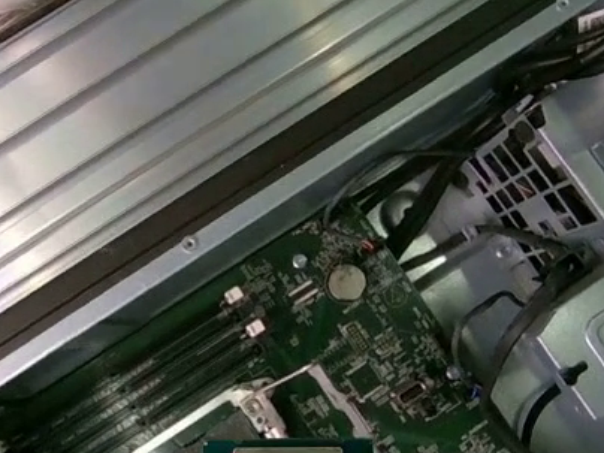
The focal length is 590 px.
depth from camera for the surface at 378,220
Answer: It's roughly 35.1 centimetres from the lens.
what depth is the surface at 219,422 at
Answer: Looks like 30.7 centimetres.
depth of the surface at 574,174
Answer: It's about 25.9 centimetres away.
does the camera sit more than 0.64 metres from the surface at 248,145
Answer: no
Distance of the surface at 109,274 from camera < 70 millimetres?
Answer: no
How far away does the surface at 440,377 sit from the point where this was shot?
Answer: The camera is 32.1 centimetres from the surface at 440,377.
